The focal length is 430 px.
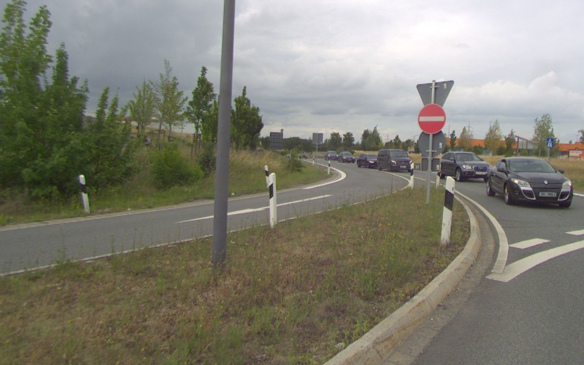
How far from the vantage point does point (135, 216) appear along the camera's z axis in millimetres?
11164

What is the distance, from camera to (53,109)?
15.1 m

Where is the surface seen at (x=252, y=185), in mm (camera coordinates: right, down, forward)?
(-1633, 116, 18262)

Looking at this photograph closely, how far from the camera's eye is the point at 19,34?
16.3 metres

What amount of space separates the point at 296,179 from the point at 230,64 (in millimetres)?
19521

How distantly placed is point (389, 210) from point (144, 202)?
8.56 meters

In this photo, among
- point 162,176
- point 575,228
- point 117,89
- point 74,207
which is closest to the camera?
point 575,228

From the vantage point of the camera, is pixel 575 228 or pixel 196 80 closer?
pixel 575 228

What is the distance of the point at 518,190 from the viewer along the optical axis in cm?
1178

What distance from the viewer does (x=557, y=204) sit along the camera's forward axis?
11935 mm

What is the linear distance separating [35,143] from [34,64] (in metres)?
2.88

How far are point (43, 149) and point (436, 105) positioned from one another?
497 inches

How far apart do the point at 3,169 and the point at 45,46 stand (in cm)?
565

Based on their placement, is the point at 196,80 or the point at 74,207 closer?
the point at 74,207

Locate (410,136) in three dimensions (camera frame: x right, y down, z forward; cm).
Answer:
(303, -113, 1056)

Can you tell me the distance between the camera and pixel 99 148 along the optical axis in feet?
52.0

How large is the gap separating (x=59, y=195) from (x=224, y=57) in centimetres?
1200

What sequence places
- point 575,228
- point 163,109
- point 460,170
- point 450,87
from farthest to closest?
point 163,109, point 460,170, point 450,87, point 575,228

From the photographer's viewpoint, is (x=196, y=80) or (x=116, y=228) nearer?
(x=116, y=228)

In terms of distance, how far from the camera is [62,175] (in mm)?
14731

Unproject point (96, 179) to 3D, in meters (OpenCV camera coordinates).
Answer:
(-6.66, -0.15, 15.32)

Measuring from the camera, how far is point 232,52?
4.62 metres

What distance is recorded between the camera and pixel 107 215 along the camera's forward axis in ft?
38.0
